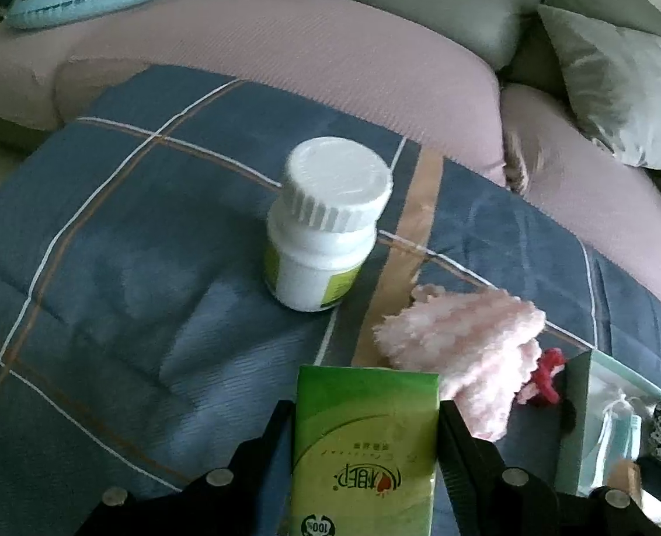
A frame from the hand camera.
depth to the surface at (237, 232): 24 cm
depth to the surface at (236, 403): 18 cm
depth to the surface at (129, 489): 14 cm
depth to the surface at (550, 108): 59 cm
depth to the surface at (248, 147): 28 cm
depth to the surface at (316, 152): 16 cm
